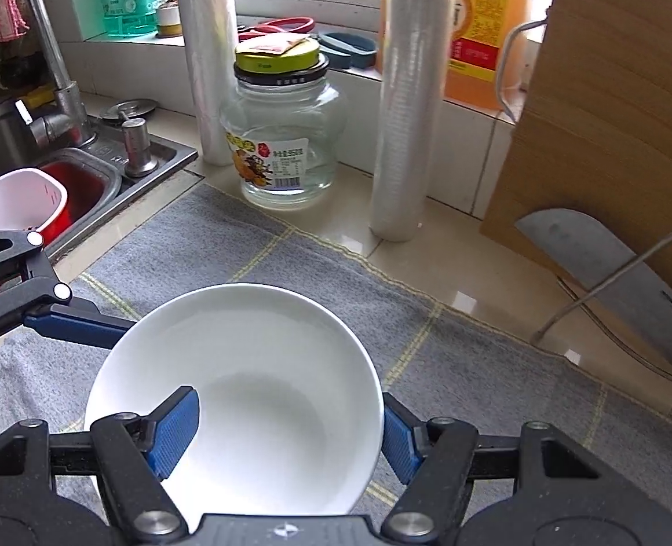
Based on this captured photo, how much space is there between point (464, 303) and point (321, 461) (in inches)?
9.19

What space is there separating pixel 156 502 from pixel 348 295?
0.915 ft

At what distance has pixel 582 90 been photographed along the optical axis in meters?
0.234

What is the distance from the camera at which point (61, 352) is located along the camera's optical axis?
28.2cm

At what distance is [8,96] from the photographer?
2.251 ft

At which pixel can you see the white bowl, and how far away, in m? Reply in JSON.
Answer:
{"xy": [243, 399], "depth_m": 0.153}

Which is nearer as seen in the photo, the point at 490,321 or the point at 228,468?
the point at 228,468

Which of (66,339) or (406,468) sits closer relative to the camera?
(406,468)

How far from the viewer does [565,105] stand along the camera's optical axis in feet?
0.801

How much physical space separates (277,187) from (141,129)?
0.623 feet

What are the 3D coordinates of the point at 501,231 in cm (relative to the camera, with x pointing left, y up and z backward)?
(-12.3, 3.1, -30.3)

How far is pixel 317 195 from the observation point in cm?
41.3

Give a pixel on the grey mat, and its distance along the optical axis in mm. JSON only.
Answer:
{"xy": [474, 365], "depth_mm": 295}

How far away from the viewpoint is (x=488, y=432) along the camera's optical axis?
0.847 ft

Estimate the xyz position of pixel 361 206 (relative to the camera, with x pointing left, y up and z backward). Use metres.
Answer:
(-0.025, 0.064, -0.418)

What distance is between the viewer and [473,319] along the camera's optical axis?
32.5 cm

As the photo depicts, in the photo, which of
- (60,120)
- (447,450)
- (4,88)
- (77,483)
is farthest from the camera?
(4,88)

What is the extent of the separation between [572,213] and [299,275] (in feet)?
0.705

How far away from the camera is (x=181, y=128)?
0.528 m
